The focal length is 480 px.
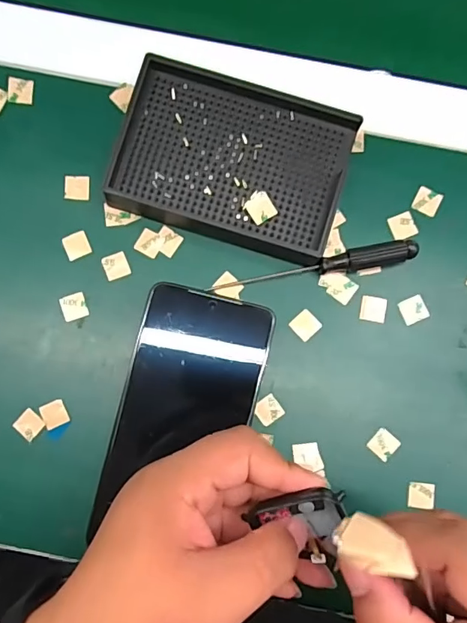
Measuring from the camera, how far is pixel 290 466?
211 millimetres

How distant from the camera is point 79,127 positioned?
1.025 feet

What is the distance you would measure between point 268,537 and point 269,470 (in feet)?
0.091

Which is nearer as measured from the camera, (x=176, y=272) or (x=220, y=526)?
(x=220, y=526)

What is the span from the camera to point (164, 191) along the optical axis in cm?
29.7

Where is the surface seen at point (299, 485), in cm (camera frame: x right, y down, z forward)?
(3.0, 7.8, 21.0)

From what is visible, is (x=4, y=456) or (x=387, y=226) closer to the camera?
(x=4, y=456)

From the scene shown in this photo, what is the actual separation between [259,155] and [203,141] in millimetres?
36

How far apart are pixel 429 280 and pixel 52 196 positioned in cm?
24.5

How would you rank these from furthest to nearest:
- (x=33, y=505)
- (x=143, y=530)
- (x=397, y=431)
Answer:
(x=397, y=431) > (x=33, y=505) > (x=143, y=530)

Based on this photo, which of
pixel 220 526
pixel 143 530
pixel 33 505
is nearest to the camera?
pixel 143 530

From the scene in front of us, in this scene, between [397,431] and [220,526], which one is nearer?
[220,526]

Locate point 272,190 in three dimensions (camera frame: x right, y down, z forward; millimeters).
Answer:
(23, -72, 303)

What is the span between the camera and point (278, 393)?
29.6 centimetres

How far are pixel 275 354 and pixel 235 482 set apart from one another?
0.111 meters

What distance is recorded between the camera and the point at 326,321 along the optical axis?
12.02 inches

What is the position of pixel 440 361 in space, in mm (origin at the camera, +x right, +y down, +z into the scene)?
(129, 32, 308)

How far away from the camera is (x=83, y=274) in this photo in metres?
0.299

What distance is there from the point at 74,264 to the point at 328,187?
165 millimetres

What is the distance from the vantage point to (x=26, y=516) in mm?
269

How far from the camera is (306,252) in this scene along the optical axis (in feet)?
0.983

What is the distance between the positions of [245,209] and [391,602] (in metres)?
0.216

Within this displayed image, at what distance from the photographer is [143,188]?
0.969 feet
